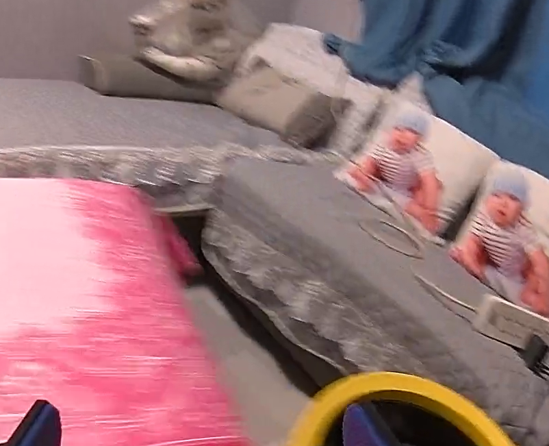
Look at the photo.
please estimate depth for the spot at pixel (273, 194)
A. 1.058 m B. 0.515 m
A. 1.058 m
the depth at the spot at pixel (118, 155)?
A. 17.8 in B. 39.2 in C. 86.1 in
B. 39.2 in
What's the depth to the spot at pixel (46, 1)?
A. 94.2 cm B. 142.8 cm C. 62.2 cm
B. 142.8 cm
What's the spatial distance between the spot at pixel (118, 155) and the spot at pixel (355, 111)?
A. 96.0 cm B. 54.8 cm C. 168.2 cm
A. 96.0 cm
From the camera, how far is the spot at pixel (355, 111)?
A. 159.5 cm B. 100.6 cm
A. 159.5 cm
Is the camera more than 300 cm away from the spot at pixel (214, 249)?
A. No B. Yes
A. No
